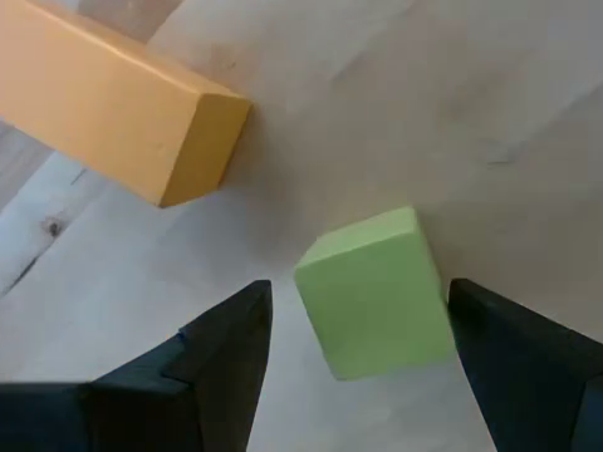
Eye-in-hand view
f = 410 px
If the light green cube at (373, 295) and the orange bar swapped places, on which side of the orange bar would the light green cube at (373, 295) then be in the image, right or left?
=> left
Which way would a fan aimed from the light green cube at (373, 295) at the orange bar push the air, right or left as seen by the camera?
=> left
